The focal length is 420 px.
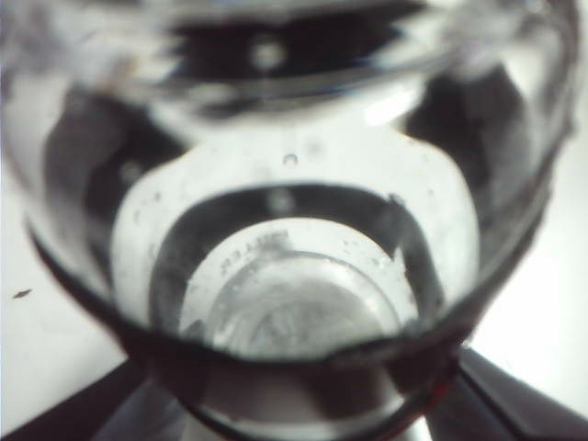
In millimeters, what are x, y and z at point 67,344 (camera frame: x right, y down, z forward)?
(-76, 40, 136)

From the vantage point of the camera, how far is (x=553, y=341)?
0.14m

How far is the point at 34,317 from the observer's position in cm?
14.2

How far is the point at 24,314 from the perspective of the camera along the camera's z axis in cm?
14.2

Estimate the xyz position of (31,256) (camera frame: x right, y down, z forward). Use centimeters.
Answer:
(-9.9, 1.3, 15.4)

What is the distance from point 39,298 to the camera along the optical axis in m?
0.14

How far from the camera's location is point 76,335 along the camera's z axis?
0.14 m

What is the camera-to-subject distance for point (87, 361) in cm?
13.4

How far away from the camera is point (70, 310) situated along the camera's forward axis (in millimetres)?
143

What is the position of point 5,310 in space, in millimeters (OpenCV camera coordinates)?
(-102, 31, 143)

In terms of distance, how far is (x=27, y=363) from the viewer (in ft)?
0.44

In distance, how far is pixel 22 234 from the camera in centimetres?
15.8
